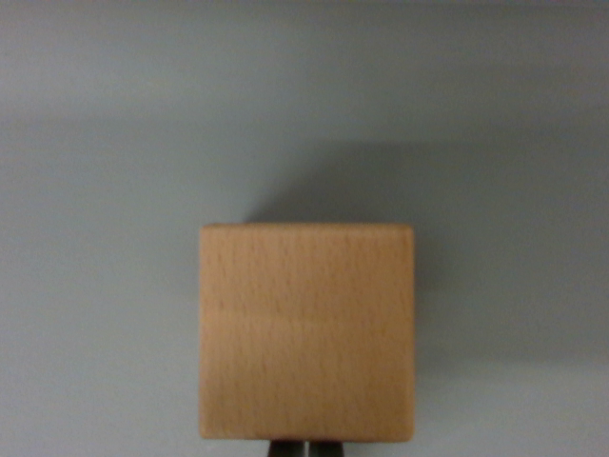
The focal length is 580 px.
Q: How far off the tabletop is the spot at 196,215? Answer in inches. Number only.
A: 0.0
